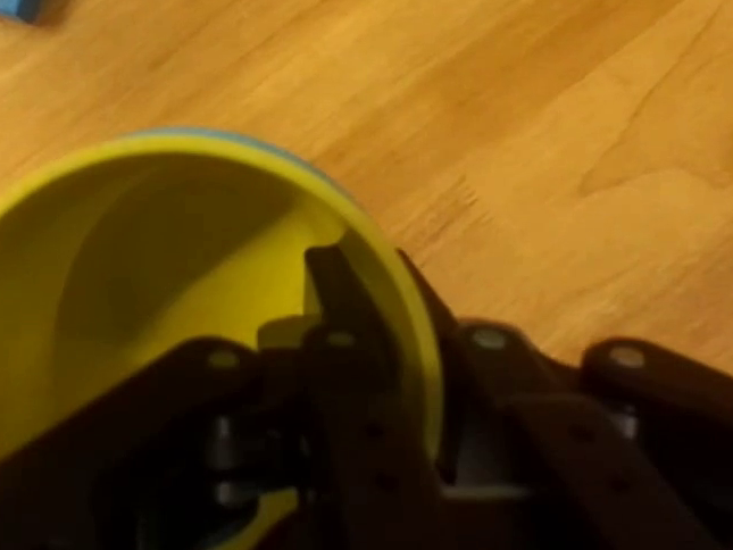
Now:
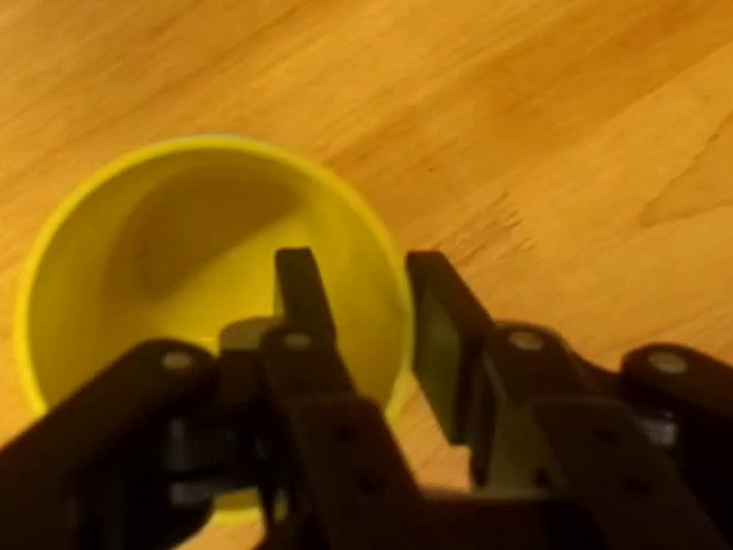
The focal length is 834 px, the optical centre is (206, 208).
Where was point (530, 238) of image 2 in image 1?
[486, 212]
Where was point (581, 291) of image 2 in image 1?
[534, 254]
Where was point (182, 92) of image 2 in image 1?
[182, 114]
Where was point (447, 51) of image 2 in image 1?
[402, 61]
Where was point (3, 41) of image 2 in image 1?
[27, 83]
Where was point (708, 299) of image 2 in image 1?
[643, 252]
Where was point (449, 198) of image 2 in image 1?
[415, 184]
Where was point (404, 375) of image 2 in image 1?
moved
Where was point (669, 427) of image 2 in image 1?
on the gripper
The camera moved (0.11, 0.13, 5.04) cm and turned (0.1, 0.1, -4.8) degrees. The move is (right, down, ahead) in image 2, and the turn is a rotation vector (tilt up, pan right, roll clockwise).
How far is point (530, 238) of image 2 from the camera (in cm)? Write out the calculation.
Same point in image 1: (486, 212)
Lens distortion: small
Without the rotation = (486, 212) rotated by (-0.1, -0.1, 4.8) degrees = (483, 237)
Disparity in x = 483 − 530 = -47 px
Pixels from centre = 483 − 206 = 277 px
Depth = (focal length × move right − pixels from centre × move ahead) ÷ disparity = (834 × 0.11 − 277 × 5.04) ÷ (-47) = (91.74 − 1396.08) ÷ (-47) = -1304.34 ÷ (-47) = 27.8 cm
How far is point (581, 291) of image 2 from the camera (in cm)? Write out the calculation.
Same point in image 1: (534, 254)
Lens distortion: small
Without the rotation = (534, 254) rotated by (-0.1, -0.1, 4.8) degrees = (527, 283)
Disparity in x = 527 − 581 = -54 px
Pixels from centre = 527 − 206 = 321 px
Depth = (focal length × move right − pixels from centre × move ahead) ÷ disparity = (834 × 0.11 − 321 × 5.04) ÷ (-54) = (91.74 − 1617.84) ÷ (-54) = -1526.1 ÷ (-54) = 28.3 cm
